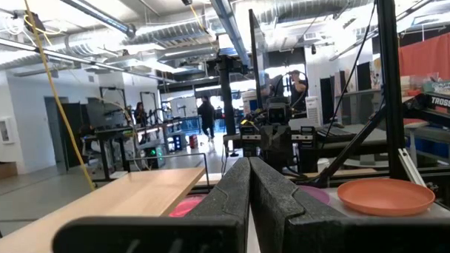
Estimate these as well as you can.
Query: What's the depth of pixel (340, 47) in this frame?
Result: Approximately 4.84 m.
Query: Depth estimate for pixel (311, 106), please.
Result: Its depth is about 3.24 m.
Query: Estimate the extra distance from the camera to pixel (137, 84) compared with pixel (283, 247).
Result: By about 5.26 m.
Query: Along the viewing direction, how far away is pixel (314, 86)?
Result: The camera is 4.98 m from pixel (314, 86).
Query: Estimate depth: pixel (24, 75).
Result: It's roughly 5.13 m from the lens.
